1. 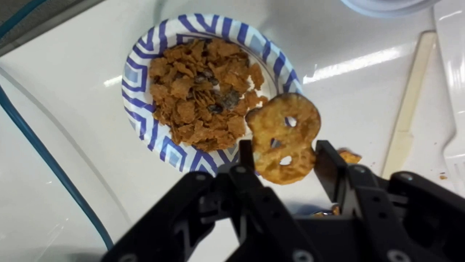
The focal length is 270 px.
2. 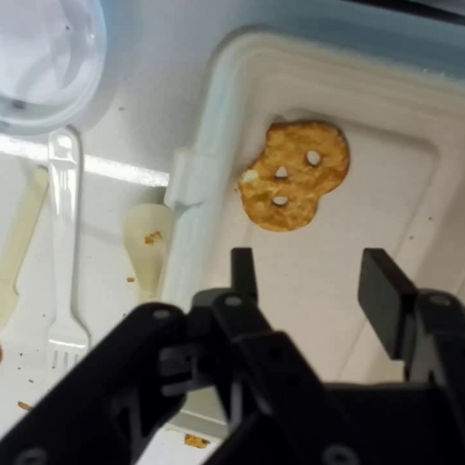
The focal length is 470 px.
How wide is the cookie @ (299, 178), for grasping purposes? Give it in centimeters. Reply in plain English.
The true width of the cookie @ (299, 178) is 3.9 cm.
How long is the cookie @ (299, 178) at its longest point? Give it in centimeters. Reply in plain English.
Measured end to end, the cookie @ (299, 178) is approximately 6.2 cm.
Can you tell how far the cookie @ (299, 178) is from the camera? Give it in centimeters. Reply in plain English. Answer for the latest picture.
The depth of the cookie @ (299, 178) is 23.3 cm.
